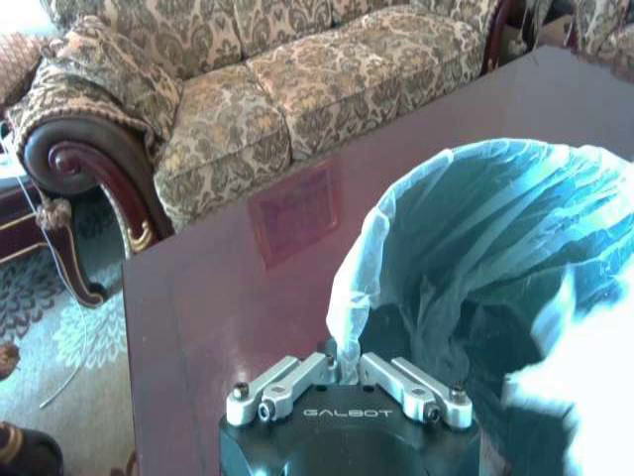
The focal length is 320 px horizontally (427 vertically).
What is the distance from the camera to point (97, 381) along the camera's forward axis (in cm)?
122.2

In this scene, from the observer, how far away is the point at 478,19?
159.7 cm

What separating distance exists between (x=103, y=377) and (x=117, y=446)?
0.246 meters

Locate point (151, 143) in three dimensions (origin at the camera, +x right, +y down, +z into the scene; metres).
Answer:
(-0.634, -0.276, 1.203)

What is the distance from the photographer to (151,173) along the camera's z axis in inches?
47.07

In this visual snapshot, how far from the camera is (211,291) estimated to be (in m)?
0.740

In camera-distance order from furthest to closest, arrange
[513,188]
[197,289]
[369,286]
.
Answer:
1. [197,289]
2. [513,188]
3. [369,286]

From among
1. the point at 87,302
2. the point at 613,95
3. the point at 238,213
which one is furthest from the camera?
the point at 87,302

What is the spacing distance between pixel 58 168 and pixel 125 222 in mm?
238

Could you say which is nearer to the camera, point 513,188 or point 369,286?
point 369,286

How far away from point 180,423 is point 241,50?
57.31 inches

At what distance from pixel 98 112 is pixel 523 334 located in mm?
1242

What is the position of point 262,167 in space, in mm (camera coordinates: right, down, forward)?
(-238, -227, 1311)

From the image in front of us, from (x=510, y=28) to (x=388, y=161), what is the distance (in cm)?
135.1

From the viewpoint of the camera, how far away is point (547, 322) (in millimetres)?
283

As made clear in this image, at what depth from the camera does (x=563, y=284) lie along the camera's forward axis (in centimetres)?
26.9

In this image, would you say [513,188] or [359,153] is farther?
[359,153]

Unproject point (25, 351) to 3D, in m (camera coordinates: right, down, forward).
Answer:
(-1.205, 0.335, 1.311)

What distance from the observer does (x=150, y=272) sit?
80.1 centimetres

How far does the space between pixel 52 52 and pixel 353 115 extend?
1.073 m

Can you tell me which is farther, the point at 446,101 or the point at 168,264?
the point at 446,101

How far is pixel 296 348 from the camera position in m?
0.630

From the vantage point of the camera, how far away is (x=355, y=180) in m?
0.921
